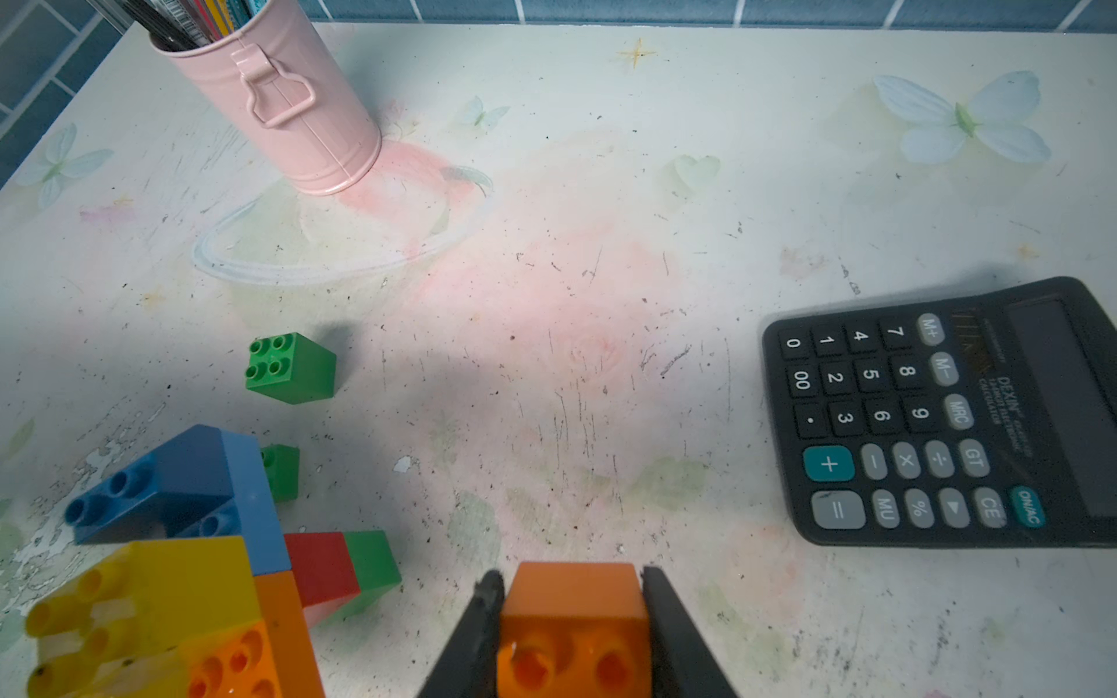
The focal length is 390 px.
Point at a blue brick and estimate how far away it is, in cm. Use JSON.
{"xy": [176, 483], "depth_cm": 14.7}
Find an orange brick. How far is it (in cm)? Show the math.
Location: (576, 636)
Edges: (500, 630), (649, 630)
Size in pixels = 649 - 500 = 149 px
Real size ≈ 2.8 cm
Distance = focal length * real size / size in pixels = 390 * 2.8 / 149 = 7.3 cm
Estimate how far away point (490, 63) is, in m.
0.390
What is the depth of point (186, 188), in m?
0.391
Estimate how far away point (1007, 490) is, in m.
0.187
